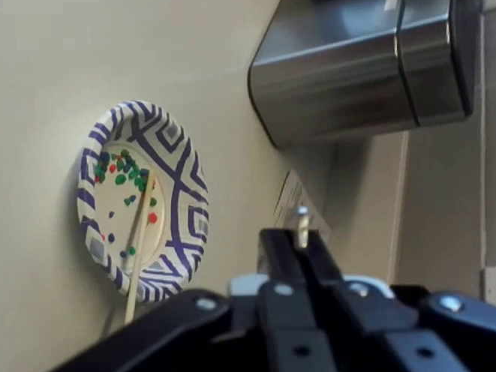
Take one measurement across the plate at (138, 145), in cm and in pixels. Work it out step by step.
Physical size ≈ 14.5 cm
Edge pixels: (142, 101), (142, 302)
Apparent size = 302 − 101 = 201 px
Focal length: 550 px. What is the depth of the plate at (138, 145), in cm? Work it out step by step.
Distance from the camera = focal length × physical size ÷ apparent size = 550 × 14.5 ÷ 201 = 39.7 cm
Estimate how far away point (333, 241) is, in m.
0.753
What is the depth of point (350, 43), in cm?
56.9
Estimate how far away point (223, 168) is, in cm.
56.2
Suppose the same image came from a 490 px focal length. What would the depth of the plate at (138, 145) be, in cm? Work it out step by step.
Distance from the camera = focal length × physical size ÷ apparent size = 490 × 14.5 ÷ 201 = 35.3 cm
